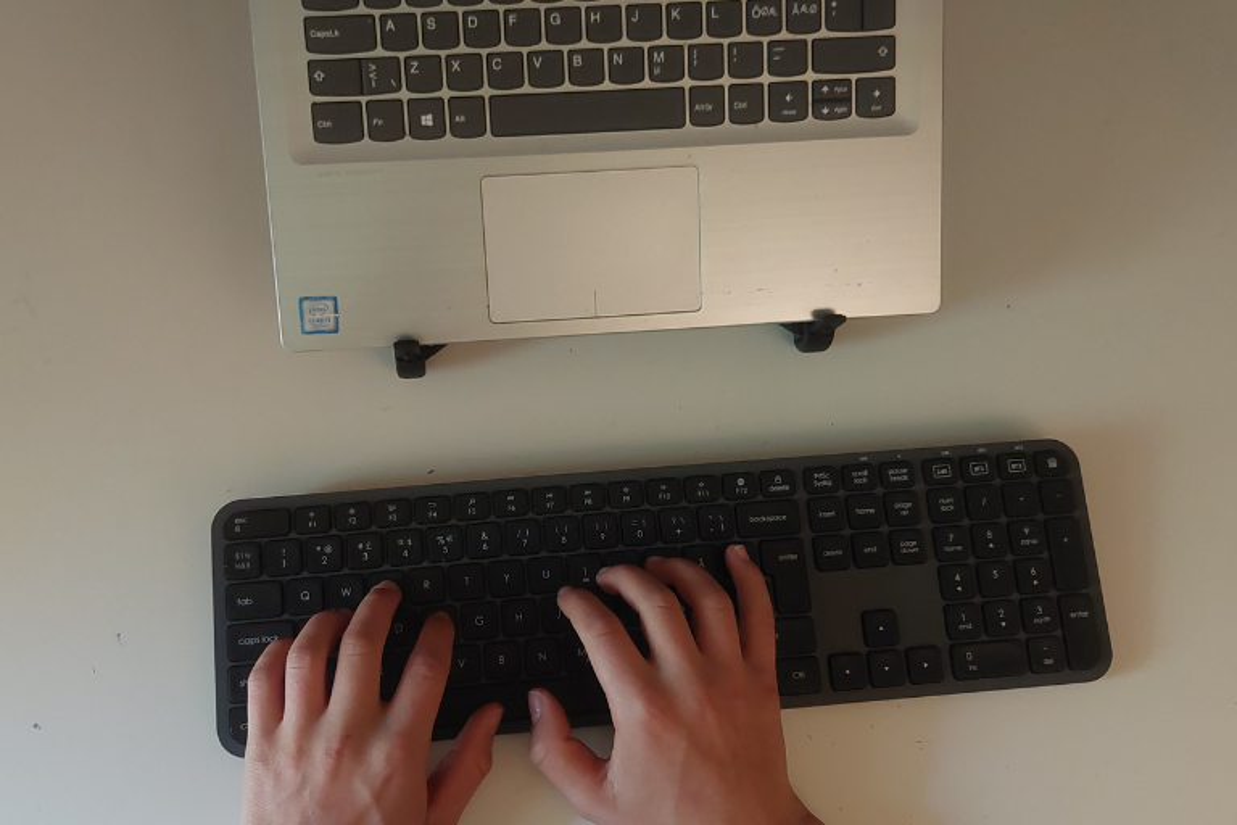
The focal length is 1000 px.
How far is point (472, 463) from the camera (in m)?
0.518
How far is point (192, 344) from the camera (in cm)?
51.2
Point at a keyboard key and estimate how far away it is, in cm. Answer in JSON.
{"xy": [854, 55], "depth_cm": 45.8}
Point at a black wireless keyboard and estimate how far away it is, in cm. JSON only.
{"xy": [804, 519], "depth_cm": 50.3}
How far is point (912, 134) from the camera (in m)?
0.466
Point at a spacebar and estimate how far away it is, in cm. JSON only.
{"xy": [587, 111], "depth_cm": 45.7}
